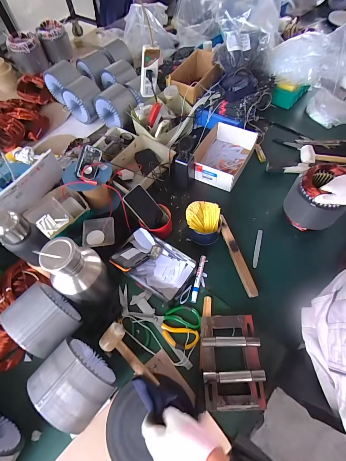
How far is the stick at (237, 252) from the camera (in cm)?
71.5
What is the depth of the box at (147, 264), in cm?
67.6
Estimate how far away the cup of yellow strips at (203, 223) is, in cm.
73.2
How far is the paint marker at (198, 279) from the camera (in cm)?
69.0
